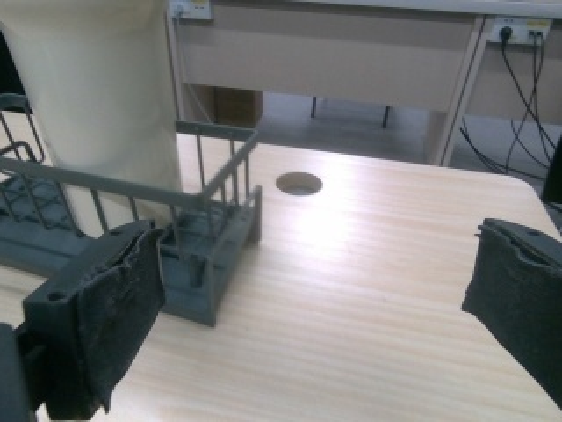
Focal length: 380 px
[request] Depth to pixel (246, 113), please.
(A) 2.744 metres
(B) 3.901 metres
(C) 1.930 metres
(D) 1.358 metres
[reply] (C) 1.930 metres
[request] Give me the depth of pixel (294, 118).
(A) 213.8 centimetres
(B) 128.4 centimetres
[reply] (A) 213.8 centimetres
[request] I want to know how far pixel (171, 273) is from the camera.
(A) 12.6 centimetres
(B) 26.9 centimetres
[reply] (B) 26.9 centimetres
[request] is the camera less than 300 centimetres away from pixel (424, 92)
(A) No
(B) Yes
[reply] (B) Yes
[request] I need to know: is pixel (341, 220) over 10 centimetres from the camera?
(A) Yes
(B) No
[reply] (A) Yes
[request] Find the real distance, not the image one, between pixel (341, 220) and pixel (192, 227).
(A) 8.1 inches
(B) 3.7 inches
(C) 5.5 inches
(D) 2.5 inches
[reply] (C) 5.5 inches
